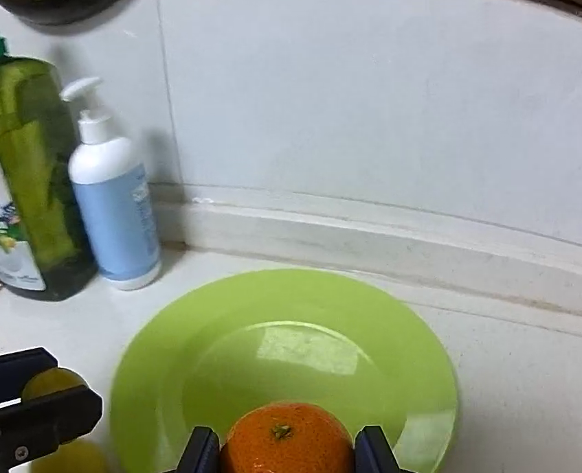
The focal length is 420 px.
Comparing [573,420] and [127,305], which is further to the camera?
[127,305]

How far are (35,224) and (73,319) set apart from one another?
3.56 inches

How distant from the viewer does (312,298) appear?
323 mm

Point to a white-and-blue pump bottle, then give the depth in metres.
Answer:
(116, 209), 0.314 metres

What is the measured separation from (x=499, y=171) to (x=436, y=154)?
0.174 ft

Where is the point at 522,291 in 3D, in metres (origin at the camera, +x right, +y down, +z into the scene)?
(0.204, 0.040, 0.332)

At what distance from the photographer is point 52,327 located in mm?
322

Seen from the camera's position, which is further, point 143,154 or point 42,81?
point 143,154

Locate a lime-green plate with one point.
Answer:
(281, 332)

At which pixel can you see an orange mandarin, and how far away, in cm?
[288, 469], 9.7 cm

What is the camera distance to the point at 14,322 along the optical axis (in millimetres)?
329

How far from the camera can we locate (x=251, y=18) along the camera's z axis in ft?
0.98

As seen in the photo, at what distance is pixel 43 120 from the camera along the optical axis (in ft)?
0.96

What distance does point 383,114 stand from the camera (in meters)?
0.31

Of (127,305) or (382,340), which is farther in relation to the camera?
(127,305)

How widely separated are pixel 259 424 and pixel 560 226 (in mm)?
318

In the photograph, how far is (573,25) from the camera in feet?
0.75

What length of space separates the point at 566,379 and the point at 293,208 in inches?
10.66

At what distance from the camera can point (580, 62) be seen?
0.24 meters

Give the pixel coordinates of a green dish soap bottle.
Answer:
[20, 195]

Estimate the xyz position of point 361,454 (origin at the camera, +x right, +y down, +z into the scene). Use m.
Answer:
(0.019, 0.056, 0.099)
